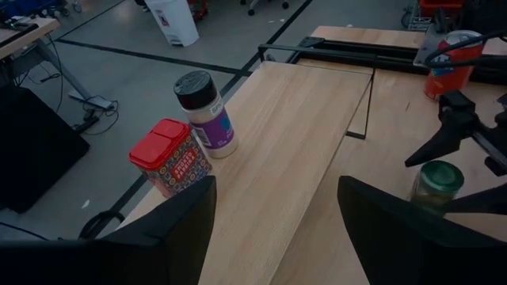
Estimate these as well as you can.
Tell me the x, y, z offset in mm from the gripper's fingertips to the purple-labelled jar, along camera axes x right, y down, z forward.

-65, -54, 186

